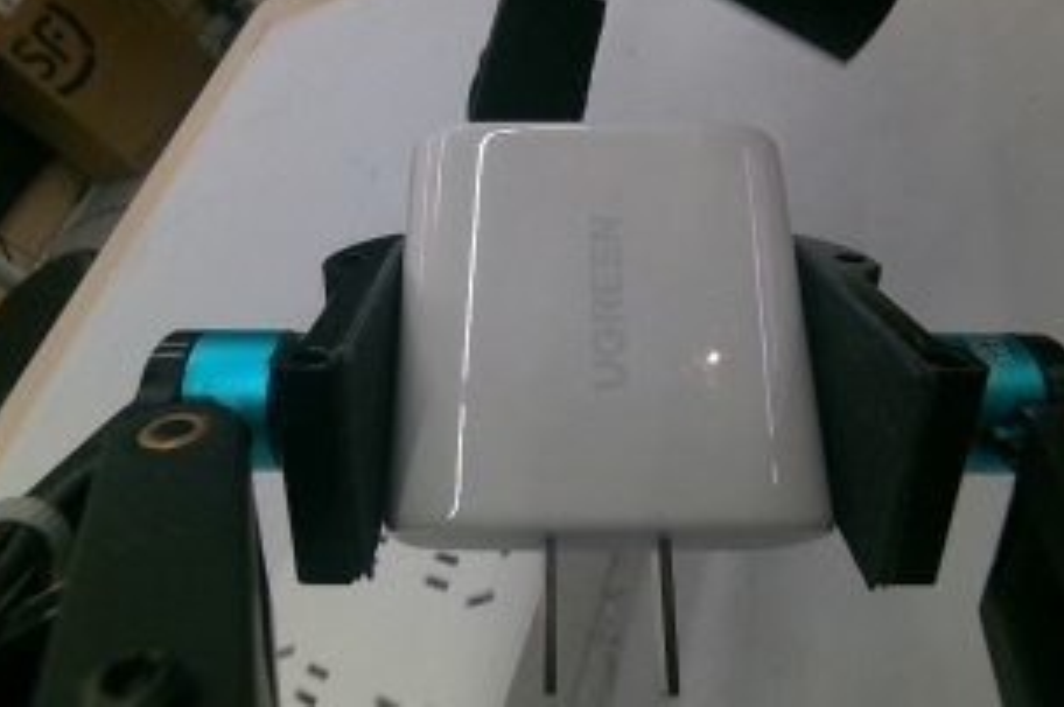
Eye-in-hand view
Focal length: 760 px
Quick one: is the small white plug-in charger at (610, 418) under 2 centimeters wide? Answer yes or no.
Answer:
No.
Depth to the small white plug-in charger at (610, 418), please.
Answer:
Its depth is about 7.6 centimeters.
